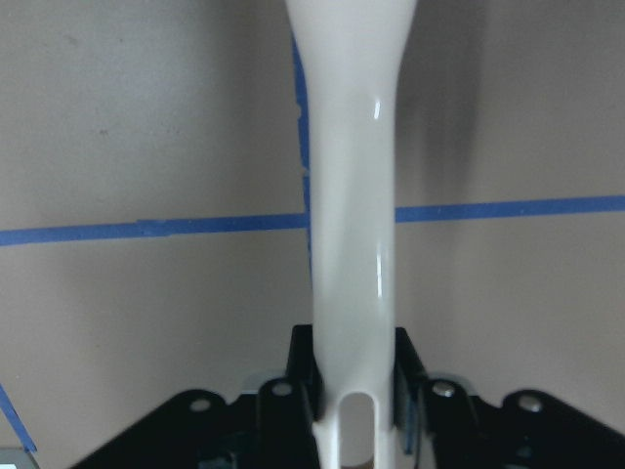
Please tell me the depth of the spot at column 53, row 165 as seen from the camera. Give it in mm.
about 248 mm

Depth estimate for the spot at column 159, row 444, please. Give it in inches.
about 3.5 in

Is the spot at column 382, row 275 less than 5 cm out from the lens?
no

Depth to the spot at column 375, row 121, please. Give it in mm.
about 122 mm

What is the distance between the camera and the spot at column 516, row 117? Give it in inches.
about 9.3 in

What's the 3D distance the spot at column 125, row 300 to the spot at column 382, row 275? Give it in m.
about 0.218 m

